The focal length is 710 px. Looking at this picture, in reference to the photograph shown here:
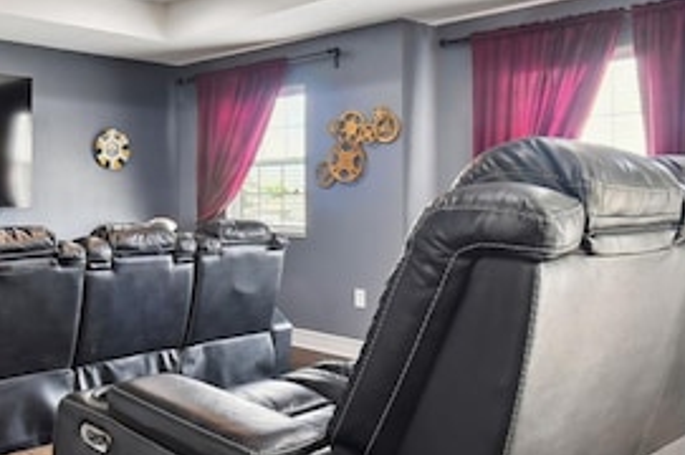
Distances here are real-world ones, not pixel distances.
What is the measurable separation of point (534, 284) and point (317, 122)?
488cm

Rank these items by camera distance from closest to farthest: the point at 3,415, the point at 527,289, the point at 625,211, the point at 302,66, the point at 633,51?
the point at 527,289
the point at 625,211
the point at 3,415
the point at 633,51
the point at 302,66

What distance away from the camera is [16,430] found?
2591 mm

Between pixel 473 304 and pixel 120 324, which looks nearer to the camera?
pixel 473 304

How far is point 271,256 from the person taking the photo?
12.2 feet

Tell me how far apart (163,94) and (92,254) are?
4.34 m

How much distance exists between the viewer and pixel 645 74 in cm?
456

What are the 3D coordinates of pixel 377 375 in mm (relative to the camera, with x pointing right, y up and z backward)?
(45, -228, -1118)

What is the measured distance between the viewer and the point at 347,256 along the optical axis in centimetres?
558

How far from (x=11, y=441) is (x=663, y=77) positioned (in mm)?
3982

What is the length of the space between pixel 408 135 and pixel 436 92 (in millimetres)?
454

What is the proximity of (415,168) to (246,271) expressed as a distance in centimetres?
217

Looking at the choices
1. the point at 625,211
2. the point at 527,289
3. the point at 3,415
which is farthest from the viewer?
the point at 3,415

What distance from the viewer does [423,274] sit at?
42.5 inches

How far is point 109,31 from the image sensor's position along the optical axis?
5.28 m

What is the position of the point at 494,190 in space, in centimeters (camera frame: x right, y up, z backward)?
(20, 5, -106)

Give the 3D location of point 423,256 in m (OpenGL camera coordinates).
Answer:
(0.11, -0.04, -1.08)

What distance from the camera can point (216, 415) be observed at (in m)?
1.17

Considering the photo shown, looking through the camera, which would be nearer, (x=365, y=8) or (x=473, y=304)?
(x=473, y=304)

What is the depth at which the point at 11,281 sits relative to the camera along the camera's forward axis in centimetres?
239

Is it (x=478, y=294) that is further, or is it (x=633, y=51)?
(x=633, y=51)

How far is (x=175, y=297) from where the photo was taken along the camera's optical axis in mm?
3156

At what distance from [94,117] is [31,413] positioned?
13.2 ft
